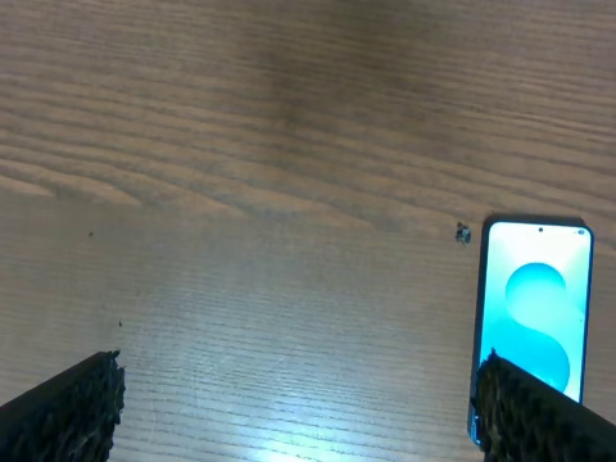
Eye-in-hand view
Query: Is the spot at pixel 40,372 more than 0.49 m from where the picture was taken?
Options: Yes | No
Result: No
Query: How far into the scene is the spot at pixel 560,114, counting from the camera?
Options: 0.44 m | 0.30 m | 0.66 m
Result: 0.30 m
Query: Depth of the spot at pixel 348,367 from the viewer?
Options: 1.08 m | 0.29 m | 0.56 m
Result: 0.29 m
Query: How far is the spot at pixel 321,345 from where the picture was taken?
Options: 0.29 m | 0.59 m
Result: 0.29 m
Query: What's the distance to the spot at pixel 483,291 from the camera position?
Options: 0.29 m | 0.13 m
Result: 0.29 m
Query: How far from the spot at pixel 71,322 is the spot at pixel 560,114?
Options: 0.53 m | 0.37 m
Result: 0.37 m
